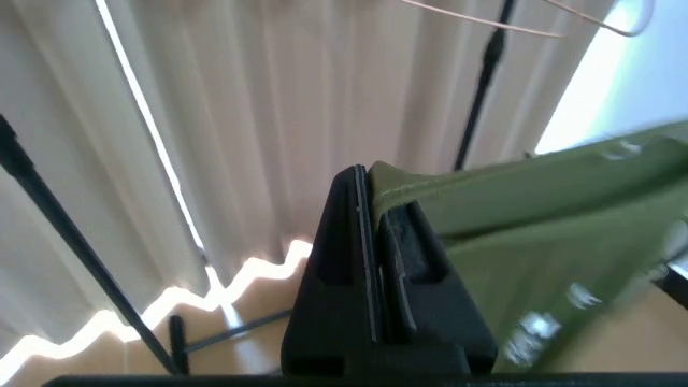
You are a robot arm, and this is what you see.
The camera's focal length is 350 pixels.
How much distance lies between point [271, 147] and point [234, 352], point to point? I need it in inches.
It comes to 23.5 in.

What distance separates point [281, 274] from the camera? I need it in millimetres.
Estimated at 1171 mm.

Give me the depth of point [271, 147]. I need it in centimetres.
Looks like 87.1 cm.

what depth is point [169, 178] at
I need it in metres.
About 0.807 m.

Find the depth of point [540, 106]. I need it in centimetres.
I'd estimate 122.6 cm.

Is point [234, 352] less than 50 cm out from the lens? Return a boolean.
False

